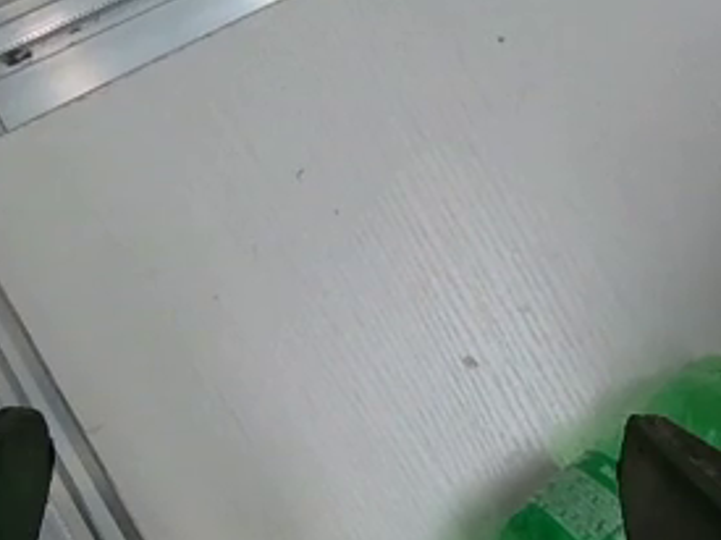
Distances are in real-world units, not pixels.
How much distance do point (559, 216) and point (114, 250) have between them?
0.551 feet

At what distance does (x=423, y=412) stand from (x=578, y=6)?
0.175 m

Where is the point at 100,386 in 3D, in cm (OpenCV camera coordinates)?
(-9.1, 4.1, 35.9)

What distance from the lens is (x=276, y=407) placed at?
36.8cm

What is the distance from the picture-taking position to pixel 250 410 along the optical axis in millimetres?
366

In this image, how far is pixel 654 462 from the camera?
0.131 meters

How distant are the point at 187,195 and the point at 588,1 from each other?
7.06 inches

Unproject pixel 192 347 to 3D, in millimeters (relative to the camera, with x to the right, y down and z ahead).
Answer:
(-60, 28, 367)

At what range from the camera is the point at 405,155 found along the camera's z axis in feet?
1.290

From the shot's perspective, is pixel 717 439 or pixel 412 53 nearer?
pixel 717 439

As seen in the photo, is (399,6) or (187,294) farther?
(399,6)

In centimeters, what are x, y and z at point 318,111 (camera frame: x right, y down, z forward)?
(-1.6, -5.9, 39.1)

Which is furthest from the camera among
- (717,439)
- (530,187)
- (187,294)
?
(530,187)

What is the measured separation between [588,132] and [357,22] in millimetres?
100

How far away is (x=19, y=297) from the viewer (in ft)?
1.183

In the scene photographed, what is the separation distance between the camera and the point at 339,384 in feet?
1.224

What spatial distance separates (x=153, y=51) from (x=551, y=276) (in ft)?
0.569

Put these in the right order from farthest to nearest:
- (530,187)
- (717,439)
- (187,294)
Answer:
(530,187)
(187,294)
(717,439)

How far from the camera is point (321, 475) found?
366mm

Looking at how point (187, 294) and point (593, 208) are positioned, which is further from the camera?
point (593, 208)

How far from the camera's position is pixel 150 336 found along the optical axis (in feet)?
1.199

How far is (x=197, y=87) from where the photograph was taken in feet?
1.264

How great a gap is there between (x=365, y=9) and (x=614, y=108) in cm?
10.6
